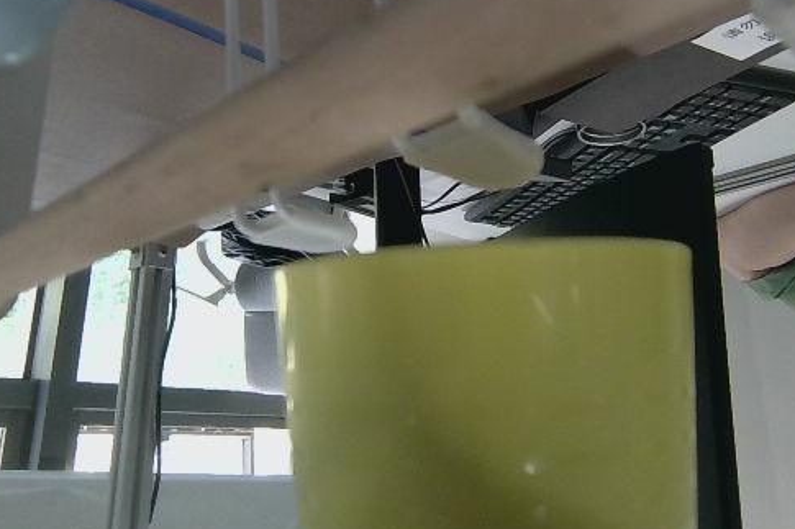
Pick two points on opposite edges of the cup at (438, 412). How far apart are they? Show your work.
True size ≈ 6.7 cm
Edges: (289, 416), (693, 406)
Apparent size = √((693 - 289)² + (416 - 406)²) = 404 px
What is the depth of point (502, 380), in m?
0.107
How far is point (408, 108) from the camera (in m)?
0.076
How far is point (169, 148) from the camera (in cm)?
10.2
